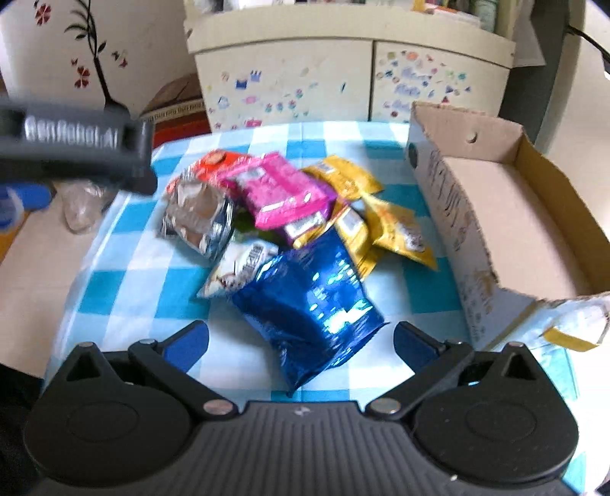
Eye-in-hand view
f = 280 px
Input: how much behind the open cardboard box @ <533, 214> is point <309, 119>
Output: 16 cm
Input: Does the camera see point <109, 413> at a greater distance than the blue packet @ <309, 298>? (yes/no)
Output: no
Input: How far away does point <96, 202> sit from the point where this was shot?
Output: 68 cm
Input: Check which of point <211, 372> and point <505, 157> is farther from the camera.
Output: point <505, 157>
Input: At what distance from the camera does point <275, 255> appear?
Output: 23 cm
